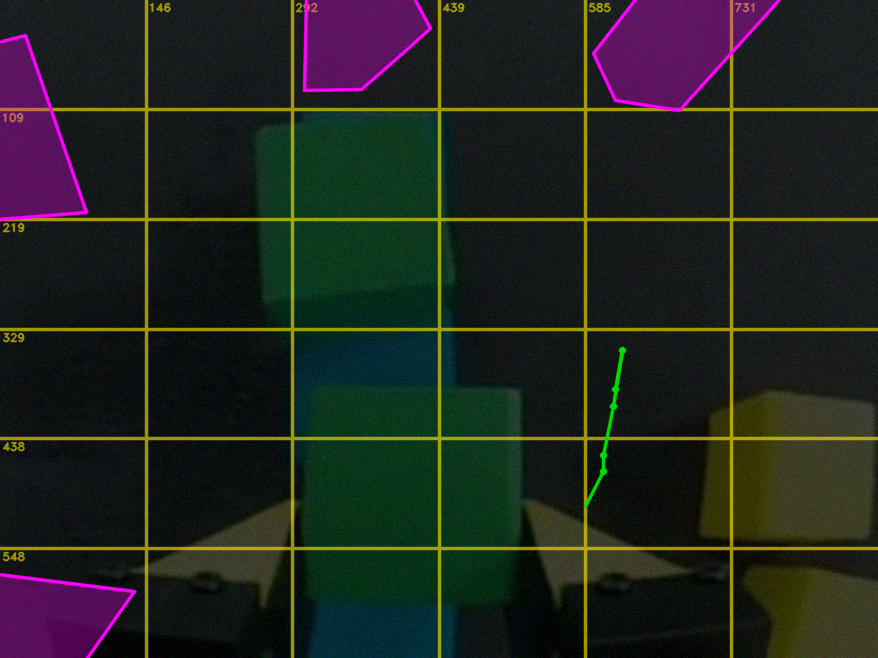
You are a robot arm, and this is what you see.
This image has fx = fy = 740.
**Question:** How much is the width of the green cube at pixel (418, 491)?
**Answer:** 3 centimeters

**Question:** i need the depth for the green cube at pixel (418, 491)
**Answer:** 10 centimeters

